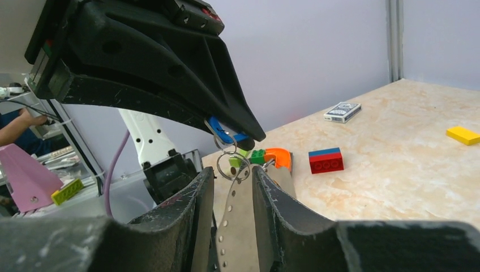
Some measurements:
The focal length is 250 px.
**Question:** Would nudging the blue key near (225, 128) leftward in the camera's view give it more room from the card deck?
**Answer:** yes

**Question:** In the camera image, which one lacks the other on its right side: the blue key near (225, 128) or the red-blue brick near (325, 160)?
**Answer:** the red-blue brick

